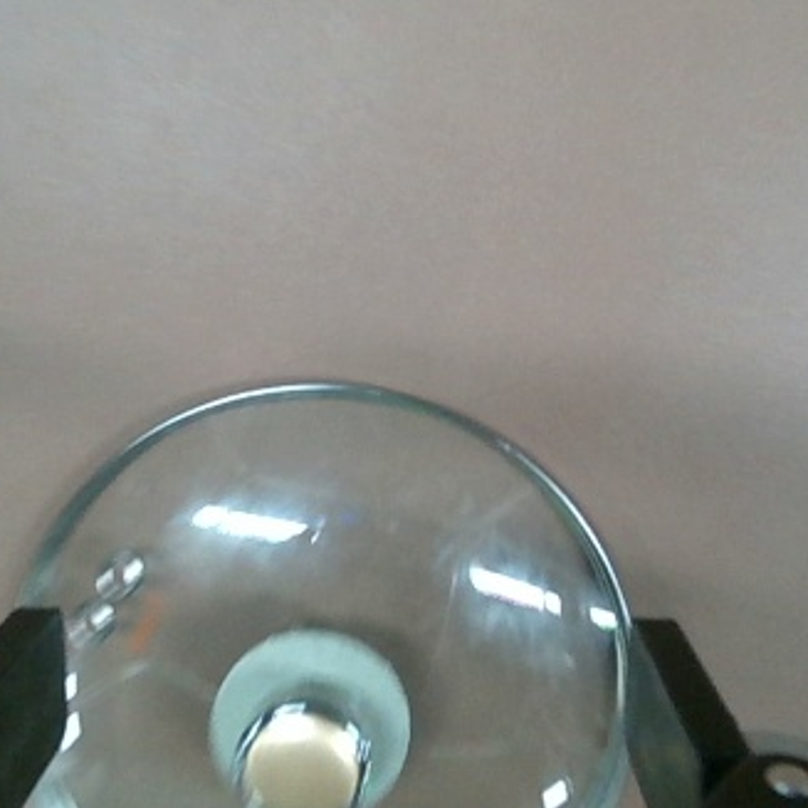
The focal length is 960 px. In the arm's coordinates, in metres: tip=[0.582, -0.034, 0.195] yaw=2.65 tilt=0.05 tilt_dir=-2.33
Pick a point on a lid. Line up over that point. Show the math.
Lid: pixel (347, 623)
Going straight down, the gripper lands at: (375, 448)
Offset right in the picture ≈ -0.013 m
Offset up in the picture ≈ -0.069 m
Picture right, in the arm's axes = (cos(yaw), sin(yaw)) = (cos(2.65), sin(2.65)) = (-0.882, 0.472)
Picture up, in the arm's axes = (-sin(yaw), cos(yaw)) = (-0.472, -0.882)
Move = offset right × picture right + offset up × picture up = -0.013 × (-0.882, 0.472) + (-0.069) × (-0.472, -0.882) = (0.044, 0.055) m
Target = tip + move = (0.582, -0.034) + (0.044, 0.055) = (0.626, 0.021) m
Distance to move = √(0.044² + 0.055²) = 0.070 m
Lined up already (within 0.02 m)? 0.070 ≥ 0.02, so no
